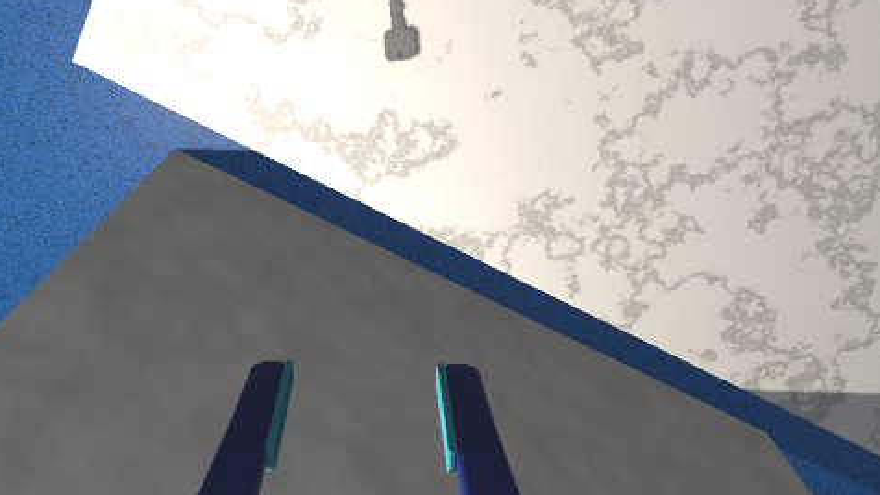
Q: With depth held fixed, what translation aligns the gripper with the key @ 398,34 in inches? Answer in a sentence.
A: 0.5 inches to the right and 1.1 inches up should do it.
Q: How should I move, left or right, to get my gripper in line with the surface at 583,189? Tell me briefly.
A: Easy: right.
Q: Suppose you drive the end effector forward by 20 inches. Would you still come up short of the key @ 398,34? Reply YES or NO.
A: NO
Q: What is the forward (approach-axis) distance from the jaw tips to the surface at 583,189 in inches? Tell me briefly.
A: Around 13.6 inches to go.
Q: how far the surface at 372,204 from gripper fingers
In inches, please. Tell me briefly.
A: Looks like 14.2 inches.
